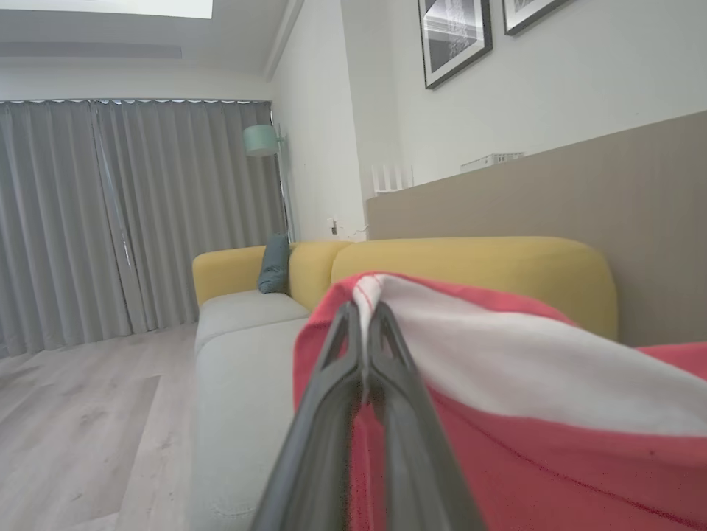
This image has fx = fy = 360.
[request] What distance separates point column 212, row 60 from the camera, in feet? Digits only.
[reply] 11.3
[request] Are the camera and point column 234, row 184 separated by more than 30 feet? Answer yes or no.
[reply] No
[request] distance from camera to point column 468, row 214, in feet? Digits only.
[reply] 4.1
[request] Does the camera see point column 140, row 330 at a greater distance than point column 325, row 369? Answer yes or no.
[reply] Yes
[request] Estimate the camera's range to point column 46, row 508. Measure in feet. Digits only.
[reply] 3.4
